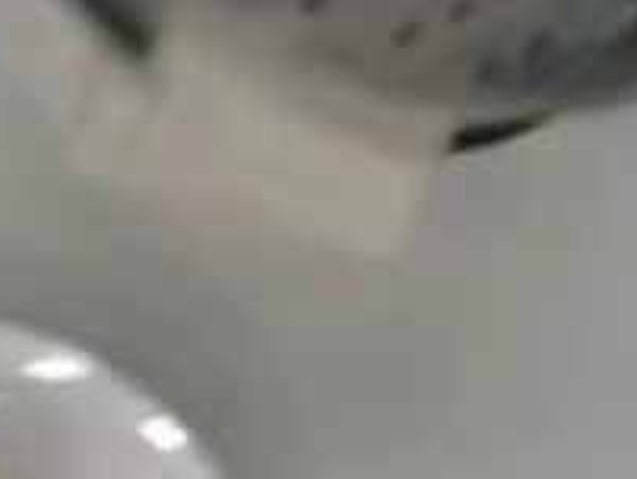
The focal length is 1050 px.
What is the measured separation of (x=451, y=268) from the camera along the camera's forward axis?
521 millimetres

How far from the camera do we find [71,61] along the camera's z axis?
316 mm

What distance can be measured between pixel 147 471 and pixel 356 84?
0.220 metres

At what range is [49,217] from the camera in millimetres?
438

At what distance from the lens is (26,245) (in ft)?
1.419

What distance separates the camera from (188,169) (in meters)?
0.262

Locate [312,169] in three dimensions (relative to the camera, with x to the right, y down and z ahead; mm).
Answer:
(-2, -18, 275)

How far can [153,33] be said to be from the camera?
276 mm

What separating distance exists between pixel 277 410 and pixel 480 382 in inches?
4.30

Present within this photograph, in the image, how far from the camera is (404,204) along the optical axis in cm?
28.9

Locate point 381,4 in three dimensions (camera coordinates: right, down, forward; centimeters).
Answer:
(1.9, -7.6, 35.0)

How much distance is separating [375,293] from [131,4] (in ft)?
0.831

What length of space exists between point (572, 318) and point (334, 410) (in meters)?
0.142

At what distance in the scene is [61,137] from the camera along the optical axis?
44.2 centimetres

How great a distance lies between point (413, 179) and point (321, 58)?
4.4cm

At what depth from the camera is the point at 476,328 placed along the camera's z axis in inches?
20.63

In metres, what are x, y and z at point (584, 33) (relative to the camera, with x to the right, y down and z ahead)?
(0.091, -0.071, 0.379)
